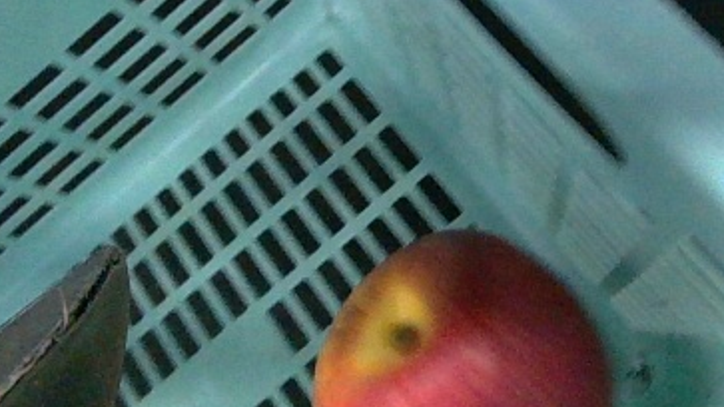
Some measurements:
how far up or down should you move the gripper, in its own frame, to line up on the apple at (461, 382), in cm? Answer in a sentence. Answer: In the gripper's own frame, the vertical correction needed to align with the apple at (461, 382) is 8.6 centimeters down.
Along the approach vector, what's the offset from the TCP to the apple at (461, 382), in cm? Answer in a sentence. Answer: Along the tool axis, the apple at (461, 382) sits beyond the tool tip by 5.8 centimeters.
